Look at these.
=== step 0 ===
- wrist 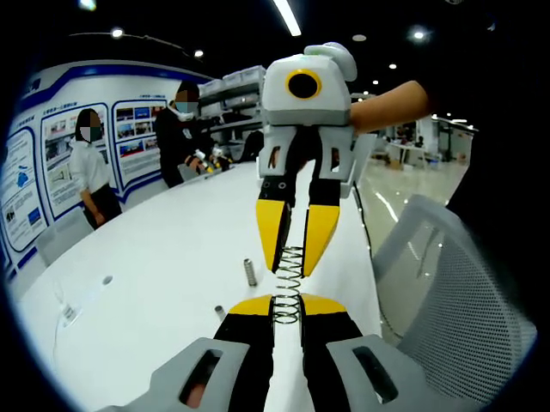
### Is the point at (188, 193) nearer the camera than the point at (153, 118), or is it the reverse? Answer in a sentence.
The point at (188, 193) is the nearer one.

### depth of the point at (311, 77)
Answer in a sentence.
The depth is 0.11 m.

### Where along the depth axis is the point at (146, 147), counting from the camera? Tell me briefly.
Somewhere near 1.83 m.

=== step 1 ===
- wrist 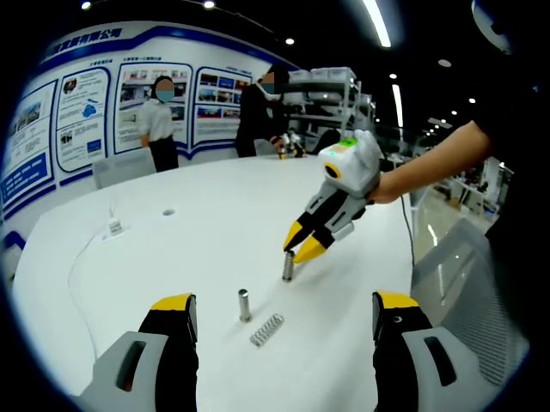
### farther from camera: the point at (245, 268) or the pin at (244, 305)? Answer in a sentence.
I think the point at (245, 268).

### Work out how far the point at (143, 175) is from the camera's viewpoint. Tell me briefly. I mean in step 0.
Roughly 1.87 m.

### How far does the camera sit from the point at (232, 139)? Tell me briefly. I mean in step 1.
Close to 2.53 m.

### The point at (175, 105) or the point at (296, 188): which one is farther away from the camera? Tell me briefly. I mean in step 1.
the point at (175, 105)

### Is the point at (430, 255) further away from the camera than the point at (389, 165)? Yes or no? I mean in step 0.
no

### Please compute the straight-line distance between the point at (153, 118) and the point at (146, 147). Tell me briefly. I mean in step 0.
Roughly 0.43 m.

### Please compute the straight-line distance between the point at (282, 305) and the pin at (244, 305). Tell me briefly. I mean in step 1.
Somewhere around 0.07 m.

